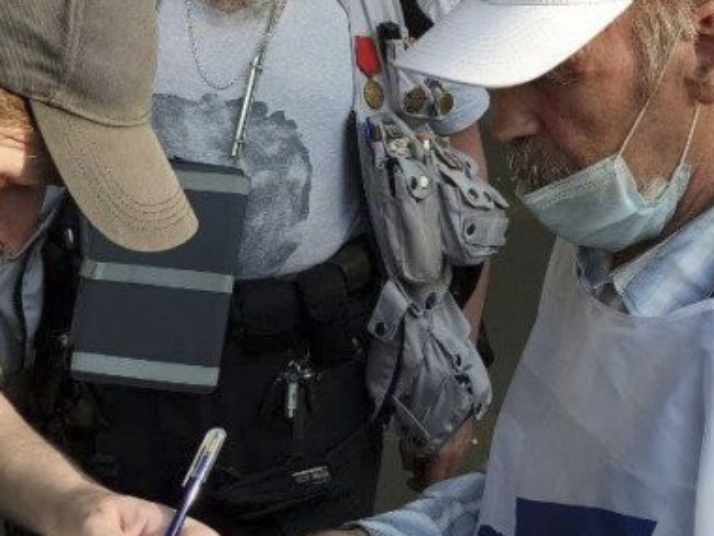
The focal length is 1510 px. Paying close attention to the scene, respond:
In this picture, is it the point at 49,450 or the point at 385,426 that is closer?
the point at 49,450

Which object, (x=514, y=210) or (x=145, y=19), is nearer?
(x=145, y=19)

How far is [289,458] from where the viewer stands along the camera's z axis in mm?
2698

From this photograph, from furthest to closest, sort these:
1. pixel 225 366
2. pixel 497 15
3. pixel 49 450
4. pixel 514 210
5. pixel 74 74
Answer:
pixel 514 210 > pixel 225 366 > pixel 49 450 > pixel 497 15 > pixel 74 74

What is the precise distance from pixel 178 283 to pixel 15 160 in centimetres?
114

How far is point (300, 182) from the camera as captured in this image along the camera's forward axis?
106 inches

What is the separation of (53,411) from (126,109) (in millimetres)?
1391

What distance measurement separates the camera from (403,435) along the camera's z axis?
115 inches

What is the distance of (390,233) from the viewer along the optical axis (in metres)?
2.71

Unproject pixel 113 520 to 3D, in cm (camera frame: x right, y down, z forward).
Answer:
(-29, 30, 181)

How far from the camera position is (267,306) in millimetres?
2633

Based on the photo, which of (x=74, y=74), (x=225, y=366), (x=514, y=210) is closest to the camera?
(x=74, y=74)

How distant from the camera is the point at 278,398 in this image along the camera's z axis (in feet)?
8.80

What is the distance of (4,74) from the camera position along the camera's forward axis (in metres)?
1.33

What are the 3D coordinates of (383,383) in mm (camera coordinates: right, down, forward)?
(49, 213, 2796)

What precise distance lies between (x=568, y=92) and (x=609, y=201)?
0.13 meters

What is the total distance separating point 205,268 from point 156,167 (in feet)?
3.31

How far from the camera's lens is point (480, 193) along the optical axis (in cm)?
283

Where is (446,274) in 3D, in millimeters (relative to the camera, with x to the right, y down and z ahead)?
(174, 12, 2900)

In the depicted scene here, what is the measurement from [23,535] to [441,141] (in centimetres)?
105

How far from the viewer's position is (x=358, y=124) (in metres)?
2.71

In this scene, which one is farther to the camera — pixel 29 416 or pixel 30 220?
pixel 29 416

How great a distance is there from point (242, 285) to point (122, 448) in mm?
363
